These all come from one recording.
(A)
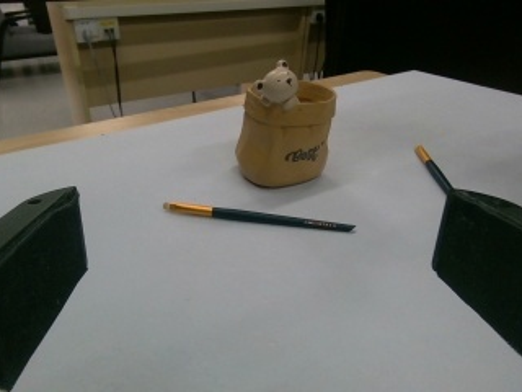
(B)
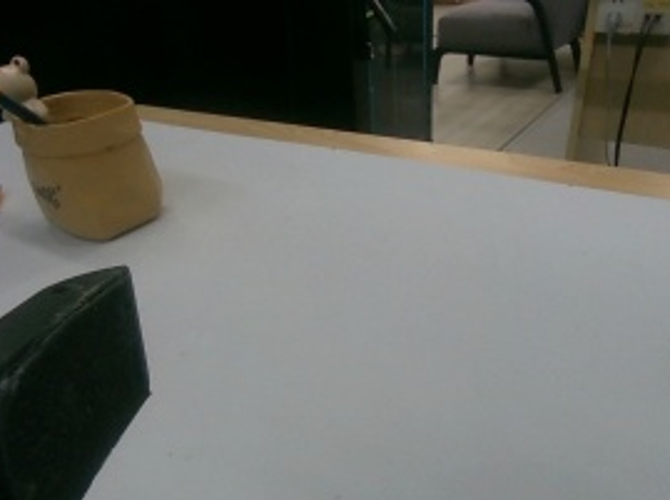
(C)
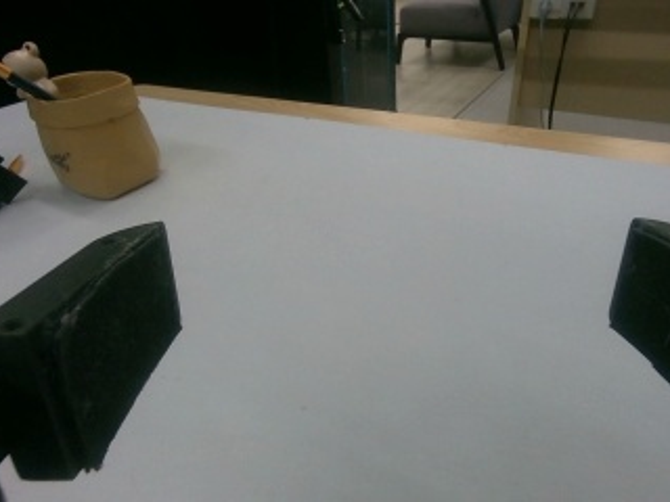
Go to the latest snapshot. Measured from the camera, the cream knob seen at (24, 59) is 31.0 centimetres away.
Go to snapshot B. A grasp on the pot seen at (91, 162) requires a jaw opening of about 7.5 centimetres.
